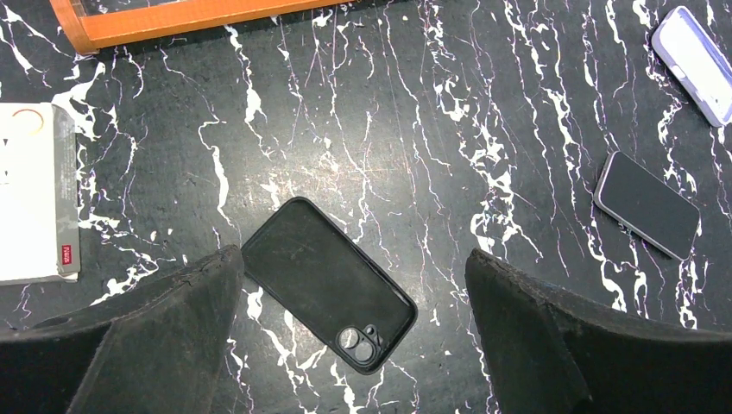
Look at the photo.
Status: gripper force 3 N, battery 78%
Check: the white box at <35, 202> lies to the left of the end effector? yes
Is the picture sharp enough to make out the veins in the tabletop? Yes, the pale veins on the dark surface are clearly visible.
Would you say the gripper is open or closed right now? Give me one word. Open
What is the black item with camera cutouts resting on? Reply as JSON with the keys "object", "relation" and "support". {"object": "black phone case", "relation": "on", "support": "dark marble-patterned surface"}
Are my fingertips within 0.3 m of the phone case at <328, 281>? yes
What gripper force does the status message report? 3 N
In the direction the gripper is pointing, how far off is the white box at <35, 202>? 0.068 m
